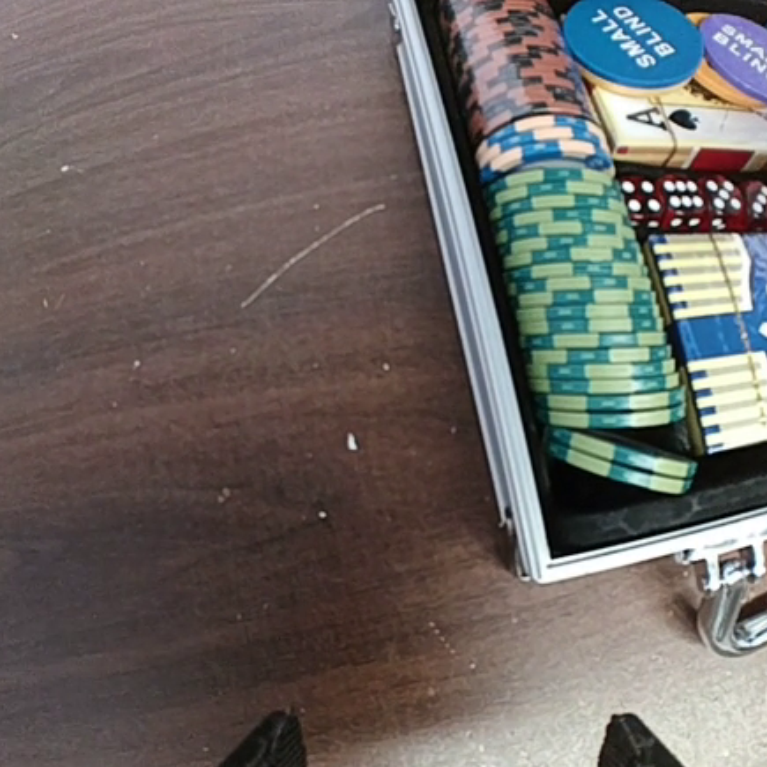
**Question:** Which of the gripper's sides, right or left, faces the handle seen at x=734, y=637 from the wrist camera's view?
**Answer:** right

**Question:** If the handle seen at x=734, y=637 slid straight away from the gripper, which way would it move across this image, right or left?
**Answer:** right

